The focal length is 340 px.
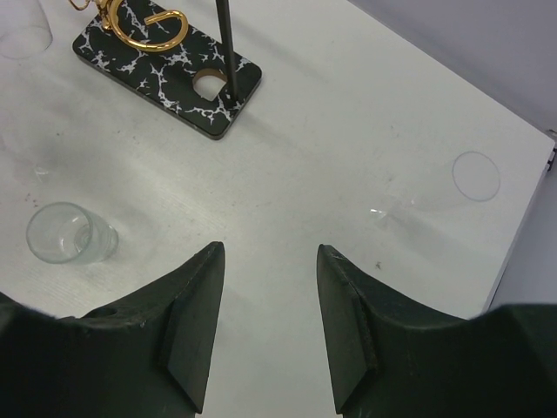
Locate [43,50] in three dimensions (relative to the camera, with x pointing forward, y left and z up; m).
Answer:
(0.516, 0.356, 0.240)

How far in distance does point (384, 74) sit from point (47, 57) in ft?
1.776

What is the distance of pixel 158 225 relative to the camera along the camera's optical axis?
1.615ft

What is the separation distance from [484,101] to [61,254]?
2.335 feet

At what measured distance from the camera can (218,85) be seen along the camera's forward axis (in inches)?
21.08

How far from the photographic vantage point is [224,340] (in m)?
0.475

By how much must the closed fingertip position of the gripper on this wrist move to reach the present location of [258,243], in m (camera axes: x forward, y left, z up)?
(0.358, 0.024, -0.034)

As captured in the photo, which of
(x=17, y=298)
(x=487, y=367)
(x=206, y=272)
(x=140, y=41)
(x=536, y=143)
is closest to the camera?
(x=487, y=367)

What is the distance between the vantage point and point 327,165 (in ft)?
1.789

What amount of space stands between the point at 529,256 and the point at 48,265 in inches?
28.89

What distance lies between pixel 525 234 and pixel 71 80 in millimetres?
775

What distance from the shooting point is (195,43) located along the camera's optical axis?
53.3 cm

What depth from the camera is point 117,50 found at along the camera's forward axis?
1.685ft

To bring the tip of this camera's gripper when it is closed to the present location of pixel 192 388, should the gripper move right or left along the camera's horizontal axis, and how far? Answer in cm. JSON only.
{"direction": "left", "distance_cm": 2.0}

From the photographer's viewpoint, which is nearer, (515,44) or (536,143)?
(515,44)

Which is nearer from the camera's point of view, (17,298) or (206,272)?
(206,272)

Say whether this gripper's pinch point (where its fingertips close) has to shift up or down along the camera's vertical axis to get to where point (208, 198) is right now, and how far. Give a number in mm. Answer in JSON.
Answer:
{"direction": "up", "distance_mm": 32}

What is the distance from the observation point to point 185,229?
1.628 ft

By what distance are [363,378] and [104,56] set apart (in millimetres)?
581

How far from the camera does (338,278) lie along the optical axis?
0.332ft

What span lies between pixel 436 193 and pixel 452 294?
199 mm

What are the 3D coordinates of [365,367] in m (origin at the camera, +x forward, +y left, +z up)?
(0.072, -0.019, -0.034)

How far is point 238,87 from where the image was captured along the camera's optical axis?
1.739 feet

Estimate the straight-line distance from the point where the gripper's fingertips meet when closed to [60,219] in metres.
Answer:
0.345

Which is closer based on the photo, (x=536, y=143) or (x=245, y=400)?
(x=245, y=400)

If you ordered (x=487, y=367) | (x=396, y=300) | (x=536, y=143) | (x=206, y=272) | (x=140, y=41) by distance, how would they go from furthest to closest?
(x=536, y=143), (x=140, y=41), (x=206, y=272), (x=396, y=300), (x=487, y=367)

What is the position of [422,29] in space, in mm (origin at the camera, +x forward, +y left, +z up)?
(601, -258, 317)
